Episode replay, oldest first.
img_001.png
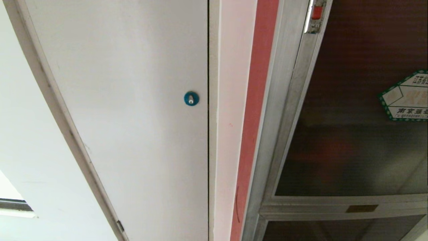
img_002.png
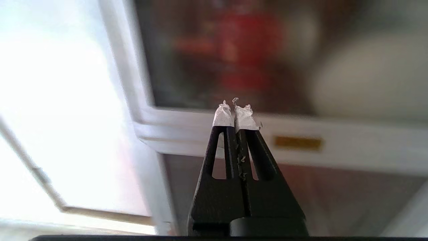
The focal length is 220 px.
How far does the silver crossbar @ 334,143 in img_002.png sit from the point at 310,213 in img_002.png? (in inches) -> Looks like 9.1 inches.
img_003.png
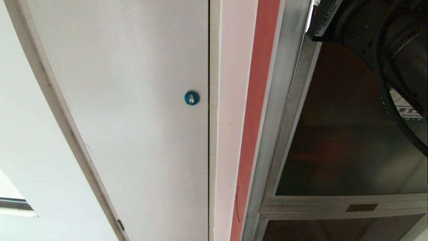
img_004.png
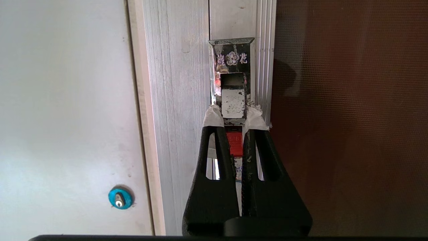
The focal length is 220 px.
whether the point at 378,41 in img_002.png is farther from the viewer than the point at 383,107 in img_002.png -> no
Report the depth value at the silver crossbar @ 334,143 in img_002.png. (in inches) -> 15.2 inches.
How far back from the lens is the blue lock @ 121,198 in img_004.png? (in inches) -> Depth: 16.1 inches.
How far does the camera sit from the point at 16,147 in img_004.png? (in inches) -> Close to 15.9 inches.
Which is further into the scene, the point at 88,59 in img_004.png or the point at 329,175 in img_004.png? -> The point at 88,59 in img_004.png is farther.
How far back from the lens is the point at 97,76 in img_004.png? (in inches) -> It's about 14.3 inches away.
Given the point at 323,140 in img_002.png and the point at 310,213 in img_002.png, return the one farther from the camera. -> I think the point at 310,213 in img_002.png.
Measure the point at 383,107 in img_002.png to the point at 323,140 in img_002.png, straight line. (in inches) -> Roughly 4.2 inches.
